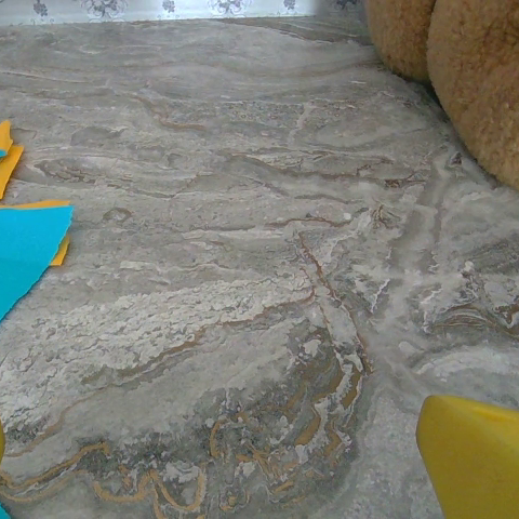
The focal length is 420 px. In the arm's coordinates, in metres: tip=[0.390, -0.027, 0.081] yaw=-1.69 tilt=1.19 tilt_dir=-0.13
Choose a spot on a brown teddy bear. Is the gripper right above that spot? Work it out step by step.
Brown teddy bear: at (486, 88)
Where the gripper would land: (207, 496)
Error right in the picture ≈ 0.153 m
Error up in the picture ≈ 0.181 m
Picture right, in the arm's axes = (cos(yaw), sin(yaw)) = (cos(-1.69), sin(-1.69)) = (-0.119, -0.993)
Picture up, in the arm's axes = (-sin(yaw), cos(yaw)) = (0.993, -0.119)
Move = error right × picture right + error up × picture up = 0.153 × (-0.119, -0.993) + 0.181 × (0.993, -0.119) = (0.162, -0.173) m
Goal = tip + move = (0.390, -0.027) + (0.162, -0.173) = (0.552, -0.200) m
Length of the move = √(0.162² + (-0.173)²) = 0.237 m
Lined up (within 0.02 m)? 0.237 ≥ 0.02, so no
